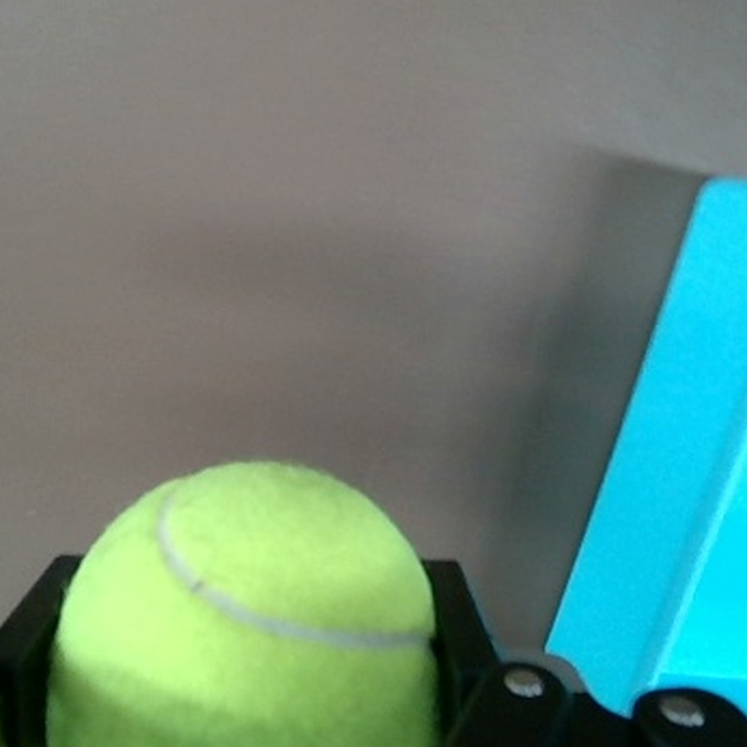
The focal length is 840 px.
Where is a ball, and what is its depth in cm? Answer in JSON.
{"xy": [250, 638], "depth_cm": 11.9}
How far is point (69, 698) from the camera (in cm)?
12.5
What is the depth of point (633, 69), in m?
0.42
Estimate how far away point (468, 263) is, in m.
0.43
